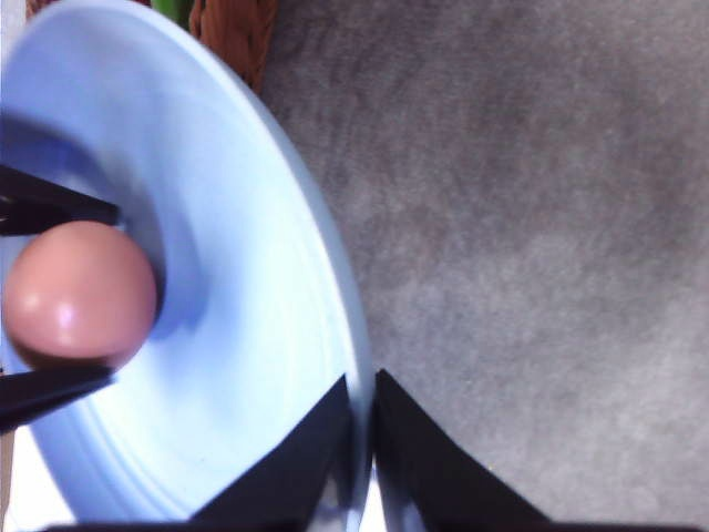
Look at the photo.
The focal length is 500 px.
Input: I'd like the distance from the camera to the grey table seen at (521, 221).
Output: Approximately 19.6 cm.
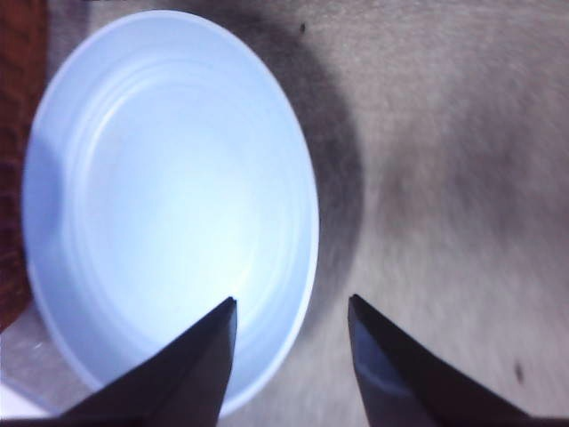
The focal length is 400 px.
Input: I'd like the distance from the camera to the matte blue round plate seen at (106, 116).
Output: Approximately 24.7 cm.
